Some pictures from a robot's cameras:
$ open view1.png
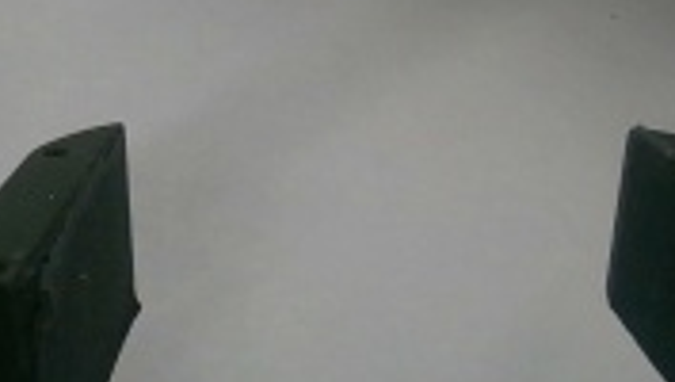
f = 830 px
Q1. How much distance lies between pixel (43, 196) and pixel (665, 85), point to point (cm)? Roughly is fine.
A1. Roughly 22 cm

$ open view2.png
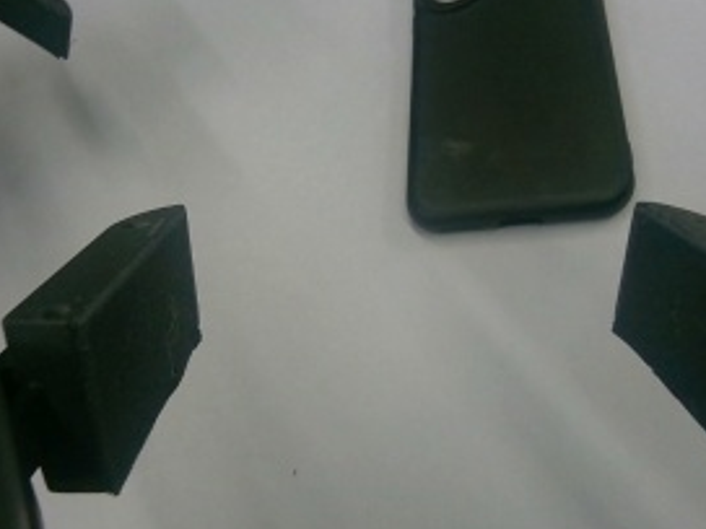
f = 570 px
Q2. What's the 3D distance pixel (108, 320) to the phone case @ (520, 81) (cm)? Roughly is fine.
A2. Roughly 18 cm

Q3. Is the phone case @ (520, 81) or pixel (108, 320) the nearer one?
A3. Pixel (108, 320)

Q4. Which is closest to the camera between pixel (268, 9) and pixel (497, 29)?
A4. Pixel (497, 29)

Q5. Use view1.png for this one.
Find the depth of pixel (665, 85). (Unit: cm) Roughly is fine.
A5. Roughly 26 cm

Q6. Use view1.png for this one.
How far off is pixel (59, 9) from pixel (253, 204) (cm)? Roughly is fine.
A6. Roughly 6 cm

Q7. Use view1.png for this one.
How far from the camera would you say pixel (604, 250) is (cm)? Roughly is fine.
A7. Roughly 22 cm

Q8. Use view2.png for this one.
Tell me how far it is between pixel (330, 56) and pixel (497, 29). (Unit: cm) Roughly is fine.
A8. Roughly 8 cm

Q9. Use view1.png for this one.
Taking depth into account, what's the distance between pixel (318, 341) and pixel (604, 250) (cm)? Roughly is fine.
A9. Roughly 9 cm

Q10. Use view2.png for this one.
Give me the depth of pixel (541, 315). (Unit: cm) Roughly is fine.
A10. Roughly 18 cm

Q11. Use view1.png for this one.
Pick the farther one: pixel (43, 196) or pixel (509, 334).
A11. Pixel (509, 334)

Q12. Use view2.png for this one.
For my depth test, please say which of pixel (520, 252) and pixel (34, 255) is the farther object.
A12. Pixel (34, 255)

